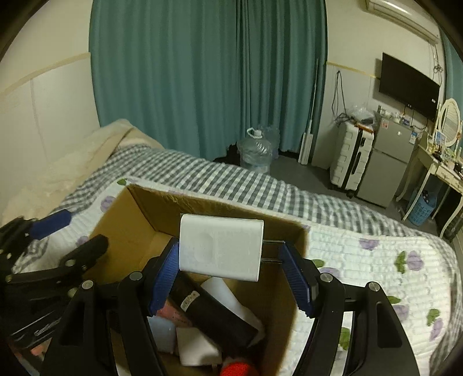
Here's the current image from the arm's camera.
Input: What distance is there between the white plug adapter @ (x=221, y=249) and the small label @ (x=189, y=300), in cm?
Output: Approx. 11.9 centimetres
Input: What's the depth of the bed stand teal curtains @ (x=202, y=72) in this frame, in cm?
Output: Approx. 121.7 centimetres
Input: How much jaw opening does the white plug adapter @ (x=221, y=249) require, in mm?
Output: Approx. 50 millimetres
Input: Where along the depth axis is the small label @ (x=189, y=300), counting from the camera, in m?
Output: Approx. 0.171 metres
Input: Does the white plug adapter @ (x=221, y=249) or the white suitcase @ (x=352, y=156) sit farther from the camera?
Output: The white suitcase
